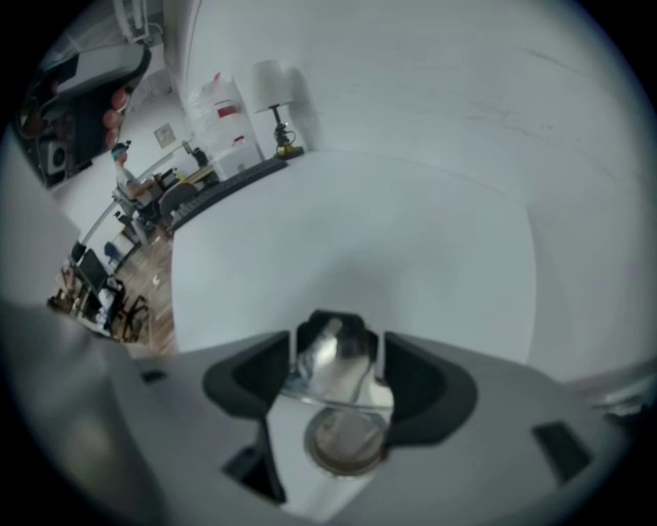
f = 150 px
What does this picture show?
A fisheye view from a gripper holding a shiny metallic object over a mostly bare white table, with a lamp at its far end and a workspace with people in the background.
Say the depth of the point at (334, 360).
7.8 cm
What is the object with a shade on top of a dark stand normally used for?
It is a lamp, normally used to give light.
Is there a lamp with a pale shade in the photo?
Yes, a lamp with a pale shade stands at the far end of the white table.
